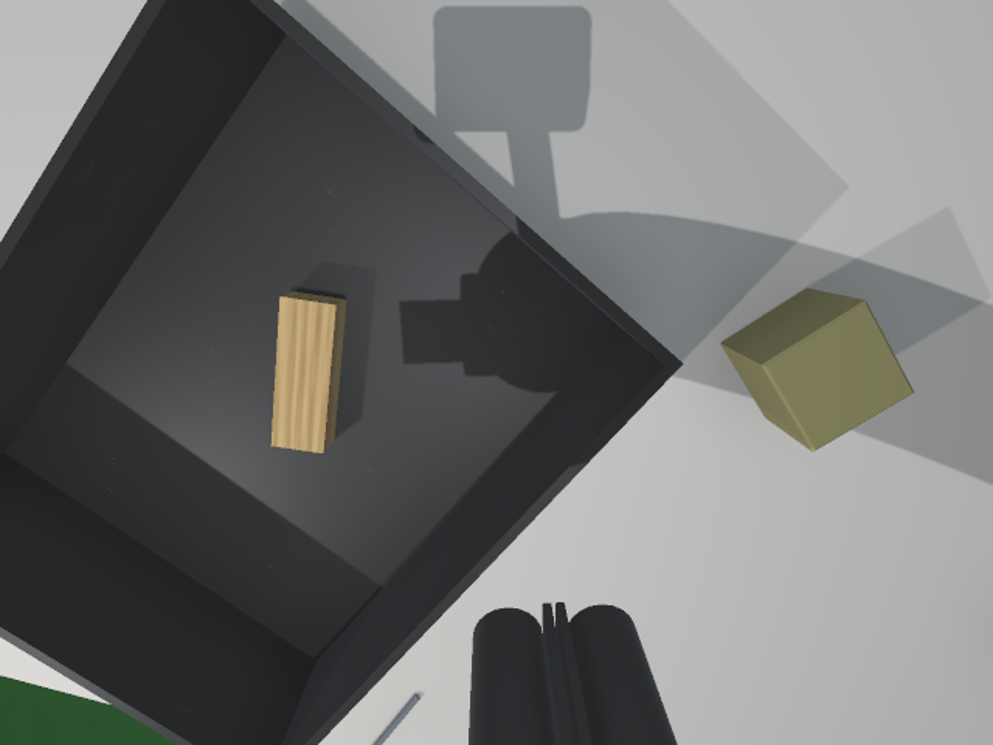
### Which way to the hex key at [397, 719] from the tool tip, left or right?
left

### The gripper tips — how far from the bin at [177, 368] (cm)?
24.8 cm

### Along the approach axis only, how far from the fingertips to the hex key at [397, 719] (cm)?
17.7 cm

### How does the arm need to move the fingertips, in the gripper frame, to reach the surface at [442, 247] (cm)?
left by 3.5 cm, then up by 7.0 cm, then forward by 17.9 cm

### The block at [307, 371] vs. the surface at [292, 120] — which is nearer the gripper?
the block at [307, 371]

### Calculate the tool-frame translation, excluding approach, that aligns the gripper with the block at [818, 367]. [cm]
right by 12.5 cm, then up by 2.3 cm

